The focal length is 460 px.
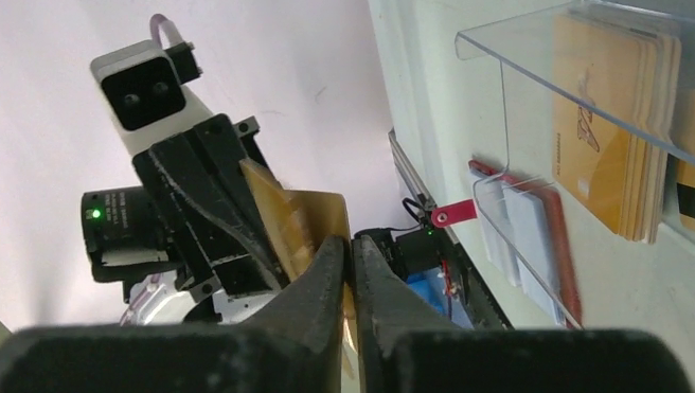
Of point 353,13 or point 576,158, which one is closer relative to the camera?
point 576,158

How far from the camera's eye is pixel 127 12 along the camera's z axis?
28.40 inches

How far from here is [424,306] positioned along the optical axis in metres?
0.087

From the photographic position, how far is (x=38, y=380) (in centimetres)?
3.2

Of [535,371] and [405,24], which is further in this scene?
[405,24]

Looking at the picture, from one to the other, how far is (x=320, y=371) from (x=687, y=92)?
173 mm

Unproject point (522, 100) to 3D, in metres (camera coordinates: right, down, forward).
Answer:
(0.115, -0.063, 0.295)

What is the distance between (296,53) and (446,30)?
0.452 m

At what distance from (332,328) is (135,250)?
29.0cm

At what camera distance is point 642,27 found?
170 mm

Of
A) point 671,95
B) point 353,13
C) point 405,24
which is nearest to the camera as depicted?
point 671,95

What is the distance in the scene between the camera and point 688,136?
159 millimetres

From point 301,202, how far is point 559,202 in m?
0.203

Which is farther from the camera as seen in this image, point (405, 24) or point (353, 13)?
point (353, 13)

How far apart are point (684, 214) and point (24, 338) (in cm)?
20.6

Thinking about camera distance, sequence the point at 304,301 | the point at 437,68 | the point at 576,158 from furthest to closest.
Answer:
1. the point at 437,68
2. the point at 576,158
3. the point at 304,301

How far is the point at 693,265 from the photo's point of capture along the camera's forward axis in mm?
183

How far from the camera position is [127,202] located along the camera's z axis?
1.064 feet

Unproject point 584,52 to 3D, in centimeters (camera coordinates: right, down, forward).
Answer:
(9.6, -5.9, 18.2)

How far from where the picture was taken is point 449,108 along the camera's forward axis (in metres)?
0.464

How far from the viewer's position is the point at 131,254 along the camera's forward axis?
32.4cm

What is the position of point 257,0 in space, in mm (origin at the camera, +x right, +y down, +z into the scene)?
(-147, -323, 743)

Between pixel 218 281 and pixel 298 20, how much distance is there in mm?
606
